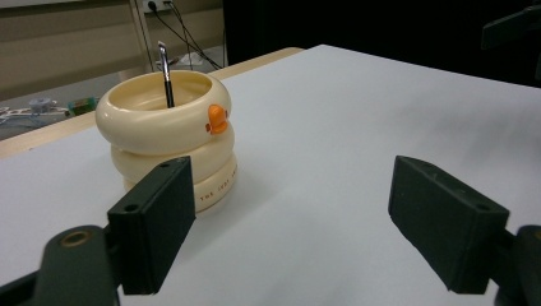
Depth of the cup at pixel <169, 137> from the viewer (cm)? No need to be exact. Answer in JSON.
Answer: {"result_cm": 19}
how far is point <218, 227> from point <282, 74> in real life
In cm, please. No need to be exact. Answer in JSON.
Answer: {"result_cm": 36}
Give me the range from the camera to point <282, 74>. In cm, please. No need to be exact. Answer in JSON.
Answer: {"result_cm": 52}
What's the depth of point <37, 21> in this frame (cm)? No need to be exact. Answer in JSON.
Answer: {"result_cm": 120}
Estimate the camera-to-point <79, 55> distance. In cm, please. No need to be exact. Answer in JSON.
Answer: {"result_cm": 136}
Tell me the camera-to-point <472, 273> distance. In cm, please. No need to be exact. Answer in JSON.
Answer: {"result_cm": 6}
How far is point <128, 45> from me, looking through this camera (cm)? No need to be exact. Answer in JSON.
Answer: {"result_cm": 150}
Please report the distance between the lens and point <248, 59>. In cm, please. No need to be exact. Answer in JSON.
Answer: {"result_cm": 156}
